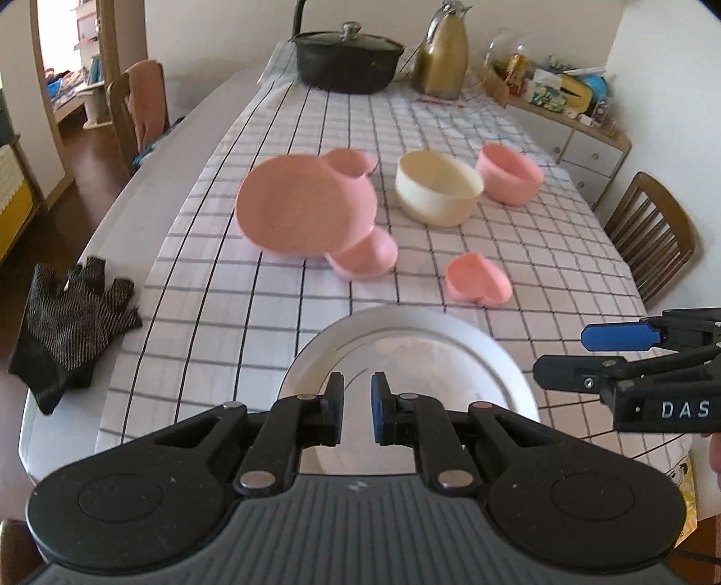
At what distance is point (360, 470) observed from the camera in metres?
0.229

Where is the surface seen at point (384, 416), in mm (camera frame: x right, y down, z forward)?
(8, 36, 100)

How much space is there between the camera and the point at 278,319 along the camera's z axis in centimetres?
30.2

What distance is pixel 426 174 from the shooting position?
44.2cm

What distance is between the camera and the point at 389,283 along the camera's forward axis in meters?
0.345

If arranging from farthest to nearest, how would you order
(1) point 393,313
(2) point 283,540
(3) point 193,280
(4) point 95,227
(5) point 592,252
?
1. (4) point 95,227
2. (5) point 592,252
3. (3) point 193,280
4. (1) point 393,313
5. (2) point 283,540

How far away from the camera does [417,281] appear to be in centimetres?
35.3

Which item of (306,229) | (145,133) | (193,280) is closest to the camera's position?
(193,280)

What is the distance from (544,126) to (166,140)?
107.7cm

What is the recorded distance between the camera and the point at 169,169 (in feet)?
1.414

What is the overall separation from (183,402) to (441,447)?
0.784ft

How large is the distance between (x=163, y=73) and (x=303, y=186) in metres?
1.166

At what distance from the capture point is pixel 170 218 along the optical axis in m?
0.367

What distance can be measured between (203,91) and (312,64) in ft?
2.365

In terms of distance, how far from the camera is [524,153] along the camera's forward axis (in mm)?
619

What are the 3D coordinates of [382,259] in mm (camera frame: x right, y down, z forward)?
(26, -41, 339)

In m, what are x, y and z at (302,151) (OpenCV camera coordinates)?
(-0.087, -0.235, 0.491)

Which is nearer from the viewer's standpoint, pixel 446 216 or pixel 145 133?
pixel 446 216

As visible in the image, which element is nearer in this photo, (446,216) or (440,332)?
(440,332)

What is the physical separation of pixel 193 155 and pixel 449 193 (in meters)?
0.401

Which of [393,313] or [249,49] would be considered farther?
[249,49]

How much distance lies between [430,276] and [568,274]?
0.712 feet

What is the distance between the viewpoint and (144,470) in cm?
5.3
